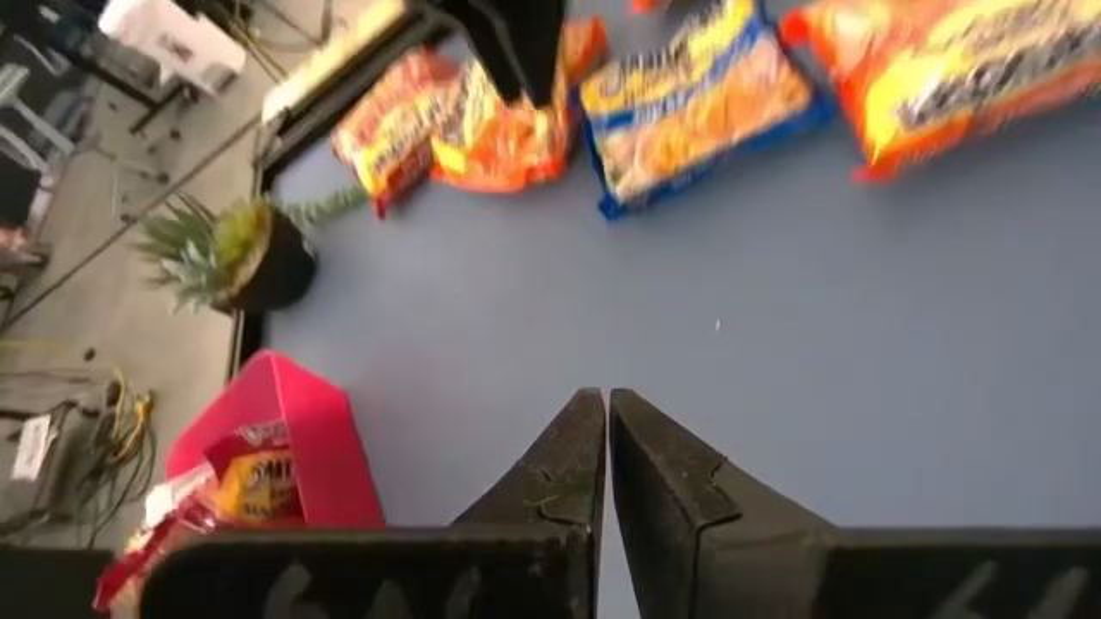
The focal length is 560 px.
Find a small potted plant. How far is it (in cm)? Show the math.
Location: (231, 258)
Endpoints: (249, 199), (252, 309)
Apparent size = √((252 − 249)² + (309 − 199)²) = 110 px
Actual size ≈ 9.6 cm
Distance = focal length × actual size / apparent size = 560 × 9.6 / 110 = 48.9 cm
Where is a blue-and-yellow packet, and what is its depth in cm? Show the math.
Location: (709, 97)
Endpoints: (591, 148), (783, 56)
Apparent size = √((783 − 591)² + (148 − 56)²) = 213 px
Actual size ≈ 11.5 cm
Distance = focal length × actual size / apparent size = 560 × 11.5 / 213 = 30.2 cm
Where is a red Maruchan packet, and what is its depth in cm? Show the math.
Location: (384, 131)
Endpoints: (358, 175), (458, 68)
Apparent size = √((458 − 358)² + (175 − 68)²) = 146 px
Actual size ≈ 13.2 cm
Distance = focal length × actual size / apparent size = 560 × 13.2 / 146 = 50.6 cm
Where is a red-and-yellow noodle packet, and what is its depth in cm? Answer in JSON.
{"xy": [499, 143], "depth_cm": 39.4}
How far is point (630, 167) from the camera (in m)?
0.321
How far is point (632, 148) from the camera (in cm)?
32.5
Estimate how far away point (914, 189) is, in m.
0.259
